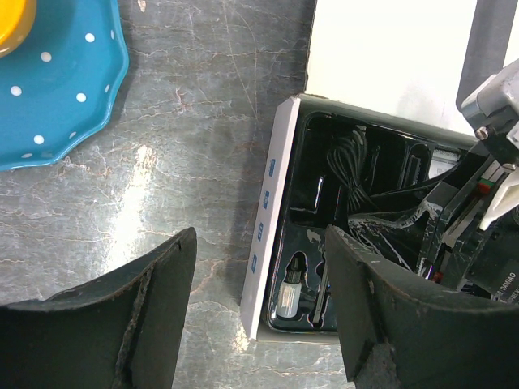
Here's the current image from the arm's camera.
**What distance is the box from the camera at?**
10.4 in

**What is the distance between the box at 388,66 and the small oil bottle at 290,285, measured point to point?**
8.0 in

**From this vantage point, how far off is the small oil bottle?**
10.9 in

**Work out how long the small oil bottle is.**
2.2 in

